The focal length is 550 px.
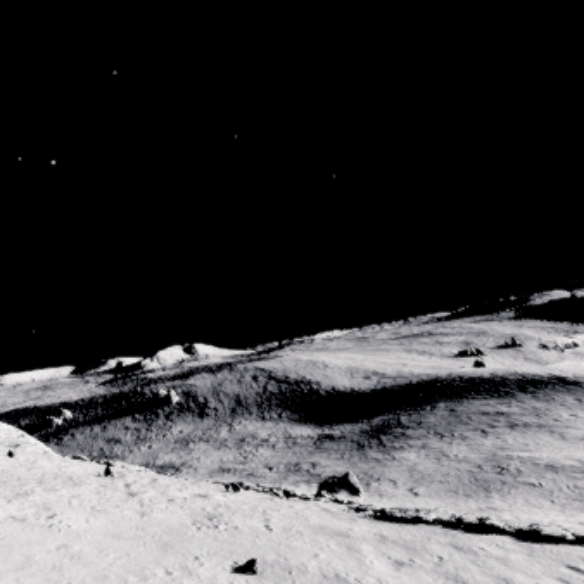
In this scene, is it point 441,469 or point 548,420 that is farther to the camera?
point 548,420

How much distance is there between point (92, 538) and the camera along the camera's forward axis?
16023 millimetres

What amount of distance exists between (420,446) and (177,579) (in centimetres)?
5068

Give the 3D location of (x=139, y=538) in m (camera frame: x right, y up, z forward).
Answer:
(-4.84, -7.78, 16.78)

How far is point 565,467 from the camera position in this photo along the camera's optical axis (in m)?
43.9

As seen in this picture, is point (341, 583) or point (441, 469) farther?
point (441, 469)

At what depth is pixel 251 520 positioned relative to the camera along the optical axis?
2056 centimetres

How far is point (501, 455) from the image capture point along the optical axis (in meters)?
50.5

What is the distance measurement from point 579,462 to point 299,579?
38.7 meters

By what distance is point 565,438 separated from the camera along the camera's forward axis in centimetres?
5673

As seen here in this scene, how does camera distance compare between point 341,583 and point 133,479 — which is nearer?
point 341,583

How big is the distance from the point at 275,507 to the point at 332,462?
40017 millimetres

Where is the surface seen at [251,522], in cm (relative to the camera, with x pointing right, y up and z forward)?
(-159, -870, 2028)

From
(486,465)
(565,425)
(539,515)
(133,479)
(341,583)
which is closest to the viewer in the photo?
(341,583)

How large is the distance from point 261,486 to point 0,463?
15.0 metres

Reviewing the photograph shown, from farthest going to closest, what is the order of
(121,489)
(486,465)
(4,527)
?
(486,465), (121,489), (4,527)

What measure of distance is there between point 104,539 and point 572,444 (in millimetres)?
49917

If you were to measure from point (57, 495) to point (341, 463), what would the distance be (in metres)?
42.0

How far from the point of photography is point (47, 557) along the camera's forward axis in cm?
1370

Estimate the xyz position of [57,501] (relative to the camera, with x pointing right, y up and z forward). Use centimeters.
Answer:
(-907, -818, 2049)

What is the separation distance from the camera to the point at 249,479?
193 ft

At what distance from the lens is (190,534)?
17.8m

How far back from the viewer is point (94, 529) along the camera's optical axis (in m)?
17.0
